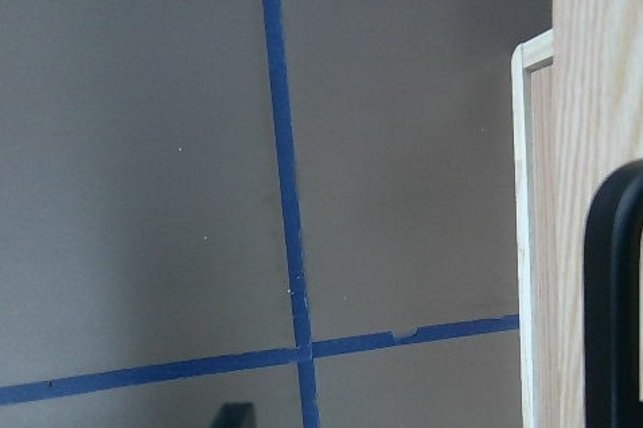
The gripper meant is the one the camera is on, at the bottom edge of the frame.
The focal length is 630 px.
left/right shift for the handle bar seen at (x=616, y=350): right: 36 mm
